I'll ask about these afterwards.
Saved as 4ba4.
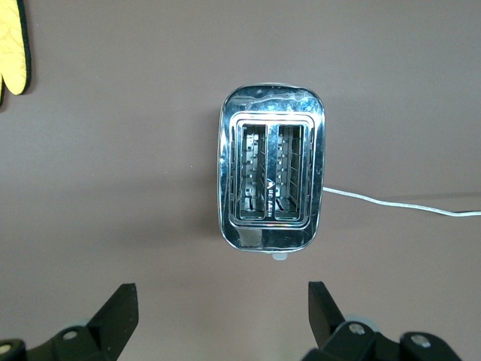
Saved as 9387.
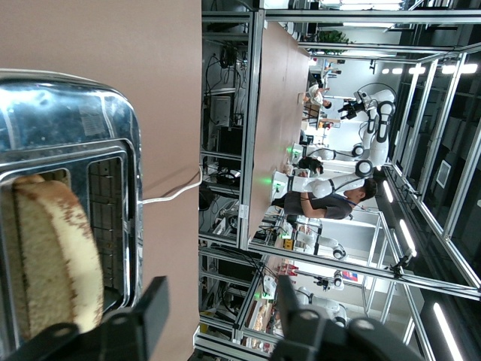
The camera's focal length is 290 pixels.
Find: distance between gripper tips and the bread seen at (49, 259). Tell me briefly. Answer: It measures 9.7 cm.
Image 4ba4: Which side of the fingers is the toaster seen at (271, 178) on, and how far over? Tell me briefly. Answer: That's 5.6 cm right.
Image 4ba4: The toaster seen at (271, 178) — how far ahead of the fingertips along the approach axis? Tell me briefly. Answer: I'd say 26.4 cm.
